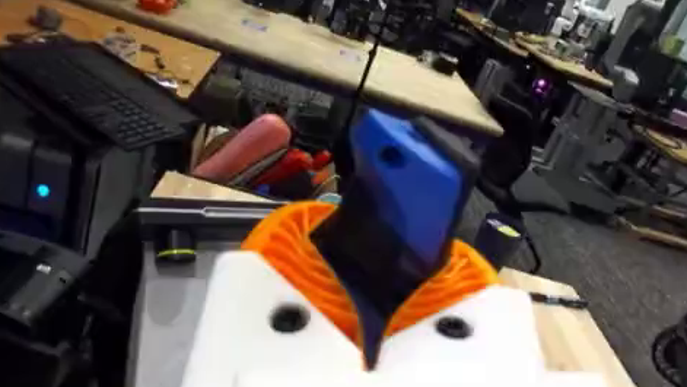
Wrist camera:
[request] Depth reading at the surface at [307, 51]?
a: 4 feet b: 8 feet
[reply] b
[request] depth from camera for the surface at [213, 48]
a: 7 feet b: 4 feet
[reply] a
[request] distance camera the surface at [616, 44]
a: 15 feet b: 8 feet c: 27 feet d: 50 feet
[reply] a
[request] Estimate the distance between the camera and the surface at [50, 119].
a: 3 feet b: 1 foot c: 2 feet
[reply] a
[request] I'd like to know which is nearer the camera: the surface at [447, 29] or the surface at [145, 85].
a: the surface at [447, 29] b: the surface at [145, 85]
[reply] b
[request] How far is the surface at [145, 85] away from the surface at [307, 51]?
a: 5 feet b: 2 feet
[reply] a
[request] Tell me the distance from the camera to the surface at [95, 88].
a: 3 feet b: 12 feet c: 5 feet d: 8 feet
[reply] a
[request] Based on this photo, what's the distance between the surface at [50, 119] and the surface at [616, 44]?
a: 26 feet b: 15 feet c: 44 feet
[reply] b
